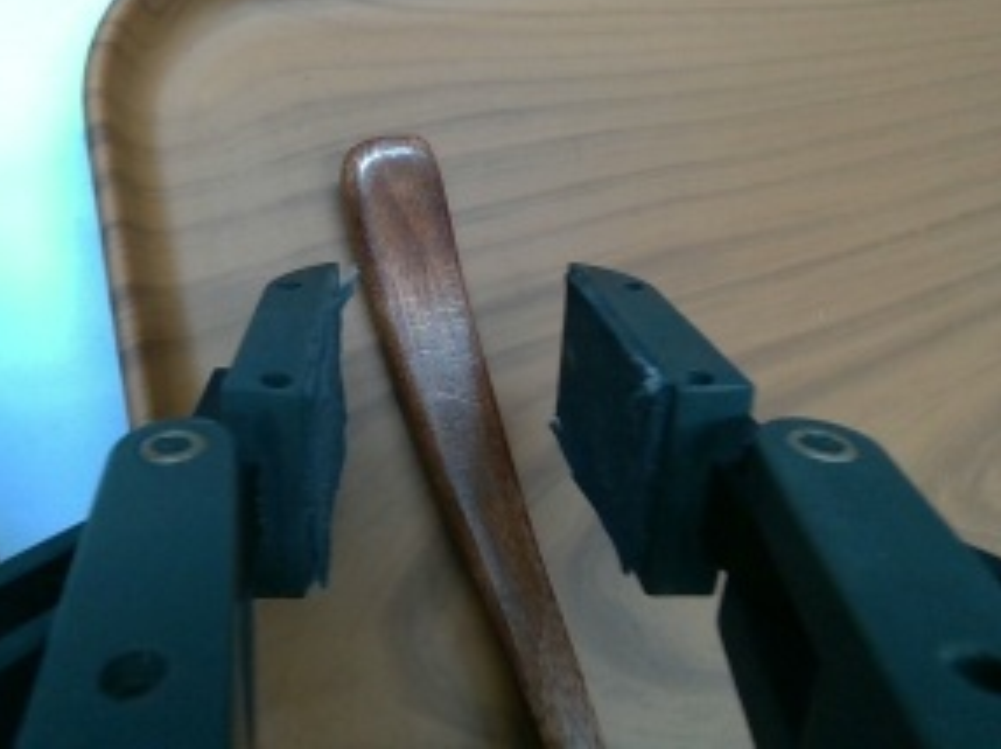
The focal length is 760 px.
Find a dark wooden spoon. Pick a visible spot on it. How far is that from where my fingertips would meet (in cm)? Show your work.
Where the fingertips would meet: pixel (467, 379), depth ≈ 11.4 cm
Dark wooden spoon: pixel (442, 365), depth ≈ 11.3 cm
Forward = object depth - fingertip depth = 11.3 - 11.4 = -0.1 cm
Right of the fingertips ≈ -0.4 cm
Down from the fingertips ≈ -0.2 cm
Total distance = √(forward² + right² + down²) = √((-0.1)² + (-0.4)² + (-0.2)²) = 0.5 cm
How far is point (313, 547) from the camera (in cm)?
8.0
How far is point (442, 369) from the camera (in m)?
0.11
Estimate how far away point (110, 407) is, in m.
0.11
